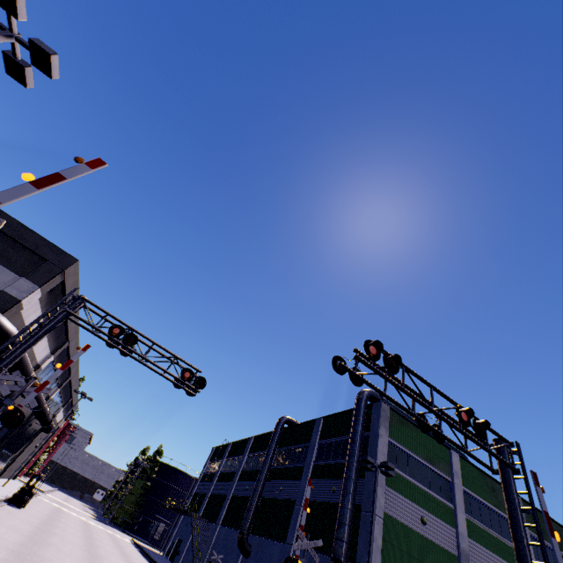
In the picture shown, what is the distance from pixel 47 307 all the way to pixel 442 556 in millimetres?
30198

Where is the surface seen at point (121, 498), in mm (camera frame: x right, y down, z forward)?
(-31142, 42295, 54906)

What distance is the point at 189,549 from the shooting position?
3541cm

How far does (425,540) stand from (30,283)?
28691 millimetres

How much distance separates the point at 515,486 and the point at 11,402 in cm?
2043

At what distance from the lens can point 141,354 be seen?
14320mm

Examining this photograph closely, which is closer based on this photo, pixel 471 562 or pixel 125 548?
pixel 471 562

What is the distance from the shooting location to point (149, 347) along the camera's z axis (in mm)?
14734

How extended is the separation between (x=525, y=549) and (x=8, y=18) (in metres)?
21.2

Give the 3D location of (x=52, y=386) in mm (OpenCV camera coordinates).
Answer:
(-23544, 10801, 28922)

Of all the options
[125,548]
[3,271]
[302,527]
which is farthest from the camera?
[125,548]

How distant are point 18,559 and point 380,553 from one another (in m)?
18.1

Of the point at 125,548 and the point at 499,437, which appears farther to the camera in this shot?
the point at 125,548

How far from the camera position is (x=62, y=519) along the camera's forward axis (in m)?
29.1

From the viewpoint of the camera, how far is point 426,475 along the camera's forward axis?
21.7 meters

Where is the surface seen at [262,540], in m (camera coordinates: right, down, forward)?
(-1.67, 22.94, 24.92)

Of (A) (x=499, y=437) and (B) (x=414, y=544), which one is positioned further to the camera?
(B) (x=414, y=544)

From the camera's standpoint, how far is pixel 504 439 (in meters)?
10.7

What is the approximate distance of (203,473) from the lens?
47.8 metres

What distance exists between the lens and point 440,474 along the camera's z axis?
22.3m

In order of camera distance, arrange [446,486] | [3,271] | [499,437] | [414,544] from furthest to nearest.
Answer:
[446,486], [414,544], [3,271], [499,437]

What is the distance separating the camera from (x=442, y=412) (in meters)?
10.8

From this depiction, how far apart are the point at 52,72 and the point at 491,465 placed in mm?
19600
